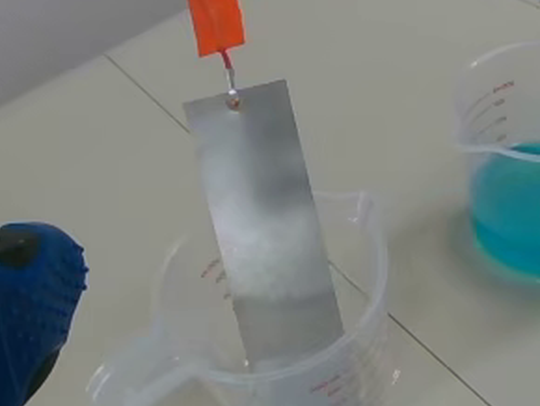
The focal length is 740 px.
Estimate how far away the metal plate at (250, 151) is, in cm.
31.5
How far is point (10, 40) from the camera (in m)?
0.716
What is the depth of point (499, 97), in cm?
37.6
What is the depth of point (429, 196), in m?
0.431
